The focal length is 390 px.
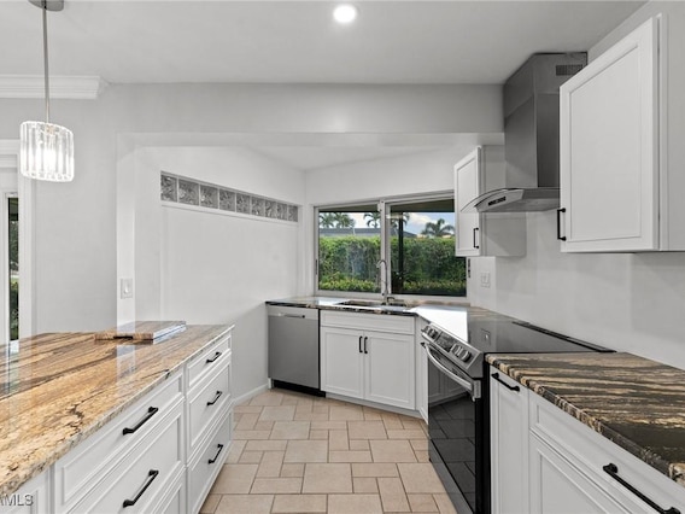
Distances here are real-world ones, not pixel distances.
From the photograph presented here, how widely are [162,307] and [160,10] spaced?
2016mm

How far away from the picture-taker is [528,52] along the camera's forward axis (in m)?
2.11

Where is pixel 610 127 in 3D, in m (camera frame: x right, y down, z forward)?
(0.97, -0.47, 1.44)

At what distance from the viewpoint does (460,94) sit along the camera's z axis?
8.20 ft

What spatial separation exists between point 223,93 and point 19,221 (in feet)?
4.84

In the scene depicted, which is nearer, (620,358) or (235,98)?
(620,358)

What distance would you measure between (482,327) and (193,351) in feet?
5.56

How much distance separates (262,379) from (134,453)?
2.88m

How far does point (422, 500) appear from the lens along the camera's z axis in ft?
7.37

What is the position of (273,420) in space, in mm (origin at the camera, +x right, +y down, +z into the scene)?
(-599, 1405, 3362)

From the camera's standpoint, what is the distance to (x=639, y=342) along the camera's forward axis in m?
1.71

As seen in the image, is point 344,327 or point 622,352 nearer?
point 622,352

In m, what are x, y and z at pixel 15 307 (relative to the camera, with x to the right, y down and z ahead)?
(-2.07, 0.31, 2.43)

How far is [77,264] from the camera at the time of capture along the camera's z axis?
2.39 m

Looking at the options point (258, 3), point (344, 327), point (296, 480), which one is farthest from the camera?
point (344, 327)

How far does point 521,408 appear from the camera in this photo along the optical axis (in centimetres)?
154

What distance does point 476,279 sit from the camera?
140 inches

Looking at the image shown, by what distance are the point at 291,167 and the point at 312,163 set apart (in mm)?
295

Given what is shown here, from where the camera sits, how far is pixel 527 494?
1.50m

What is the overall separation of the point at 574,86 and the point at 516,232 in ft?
3.92

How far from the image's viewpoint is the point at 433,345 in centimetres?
244

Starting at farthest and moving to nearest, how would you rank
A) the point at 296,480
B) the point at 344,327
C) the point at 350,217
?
the point at 350,217 → the point at 344,327 → the point at 296,480

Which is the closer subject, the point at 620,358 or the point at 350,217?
the point at 620,358
